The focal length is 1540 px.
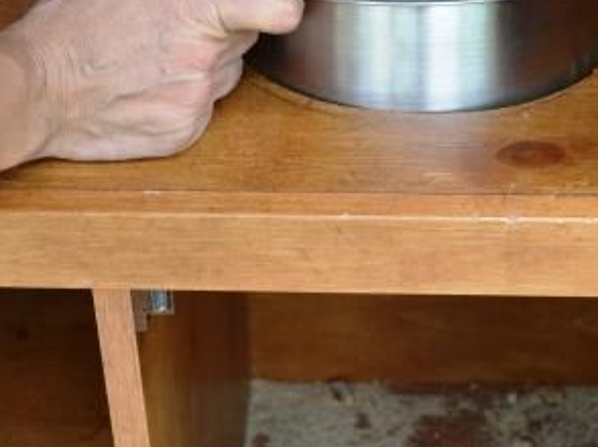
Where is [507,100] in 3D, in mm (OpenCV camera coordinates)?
(110, -65, 824)

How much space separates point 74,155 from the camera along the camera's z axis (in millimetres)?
795

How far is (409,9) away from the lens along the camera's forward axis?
78cm

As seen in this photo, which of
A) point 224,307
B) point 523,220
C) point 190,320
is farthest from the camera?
point 224,307

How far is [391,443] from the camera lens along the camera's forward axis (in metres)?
1.37

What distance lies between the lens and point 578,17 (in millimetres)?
811

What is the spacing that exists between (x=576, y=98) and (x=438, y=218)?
0.45ft

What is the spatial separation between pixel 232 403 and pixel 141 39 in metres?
0.58

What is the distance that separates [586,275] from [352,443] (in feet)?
2.12

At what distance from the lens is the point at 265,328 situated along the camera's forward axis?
1426 mm

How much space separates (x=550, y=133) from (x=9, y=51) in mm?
278

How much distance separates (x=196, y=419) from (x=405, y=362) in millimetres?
375

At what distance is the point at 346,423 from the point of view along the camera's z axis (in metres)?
1.40

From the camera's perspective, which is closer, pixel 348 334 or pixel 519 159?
pixel 519 159

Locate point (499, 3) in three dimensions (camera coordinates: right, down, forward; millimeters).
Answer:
(101, -111, 780)

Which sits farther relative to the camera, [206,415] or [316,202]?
[206,415]

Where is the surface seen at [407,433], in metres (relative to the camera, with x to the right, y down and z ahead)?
(0.09, 0.18, 1.38)

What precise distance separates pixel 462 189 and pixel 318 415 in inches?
27.1

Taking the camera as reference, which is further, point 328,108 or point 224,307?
point 224,307

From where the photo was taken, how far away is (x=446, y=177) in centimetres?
76

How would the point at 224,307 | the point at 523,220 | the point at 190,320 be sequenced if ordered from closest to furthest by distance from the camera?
the point at 523,220 < the point at 190,320 < the point at 224,307

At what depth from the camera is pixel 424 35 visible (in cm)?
79

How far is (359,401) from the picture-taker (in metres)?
1.42
